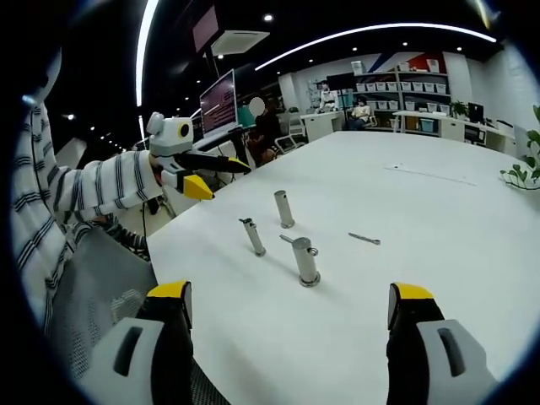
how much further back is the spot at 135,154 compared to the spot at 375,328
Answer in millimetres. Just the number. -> 105
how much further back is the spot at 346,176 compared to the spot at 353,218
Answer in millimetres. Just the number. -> 149
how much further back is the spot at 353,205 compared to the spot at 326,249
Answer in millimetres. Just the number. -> 79
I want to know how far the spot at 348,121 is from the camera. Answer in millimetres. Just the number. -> 3459
